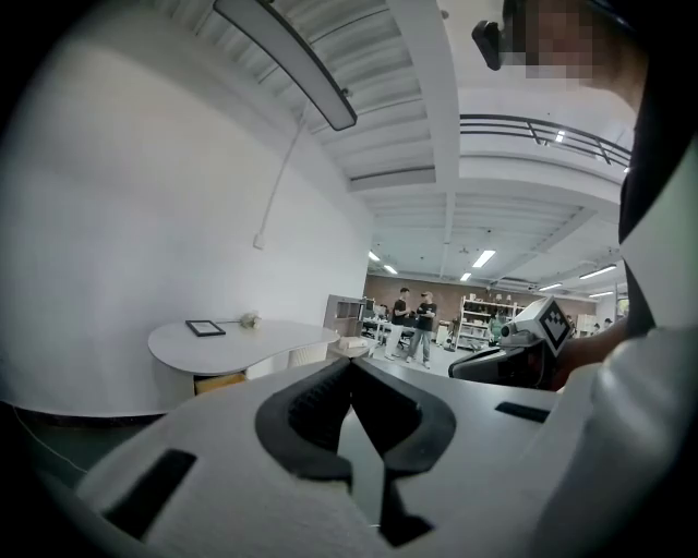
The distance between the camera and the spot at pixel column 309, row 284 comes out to 169 cm.
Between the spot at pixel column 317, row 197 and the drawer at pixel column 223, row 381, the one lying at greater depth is the spot at pixel column 317, row 197.
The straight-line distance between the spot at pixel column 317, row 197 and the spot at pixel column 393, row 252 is 374 cm.
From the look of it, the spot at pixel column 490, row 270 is 458 cm from the camera.
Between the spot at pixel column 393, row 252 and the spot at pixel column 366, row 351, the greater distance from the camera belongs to the spot at pixel column 393, row 252.
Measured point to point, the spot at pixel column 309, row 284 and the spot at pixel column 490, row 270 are 595 cm apart.
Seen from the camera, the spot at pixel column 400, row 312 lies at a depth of 393 cm.
